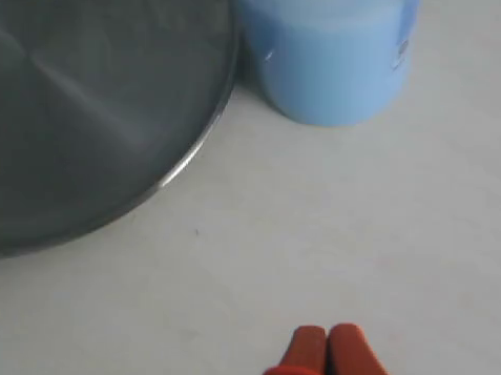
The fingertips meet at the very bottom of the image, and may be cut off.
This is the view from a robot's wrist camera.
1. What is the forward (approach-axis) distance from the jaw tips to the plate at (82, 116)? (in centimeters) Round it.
18
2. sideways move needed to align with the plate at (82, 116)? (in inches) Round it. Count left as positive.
+5
